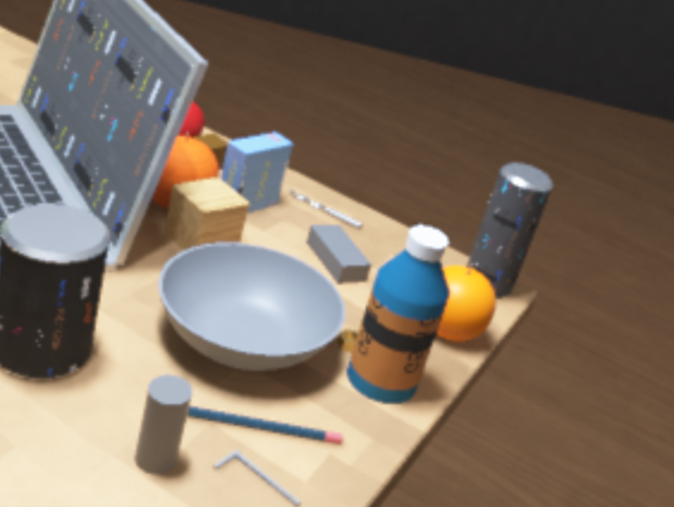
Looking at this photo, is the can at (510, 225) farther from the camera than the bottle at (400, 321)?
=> yes
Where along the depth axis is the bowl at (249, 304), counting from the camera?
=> Estimated at 81.2 cm.
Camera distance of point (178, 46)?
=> It's 76.5 cm away.
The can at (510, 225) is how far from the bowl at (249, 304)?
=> Roughly 26.8 cm in a straight line.
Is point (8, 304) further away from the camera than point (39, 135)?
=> no
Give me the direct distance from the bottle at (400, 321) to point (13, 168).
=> My estimate is 43.3 cm.
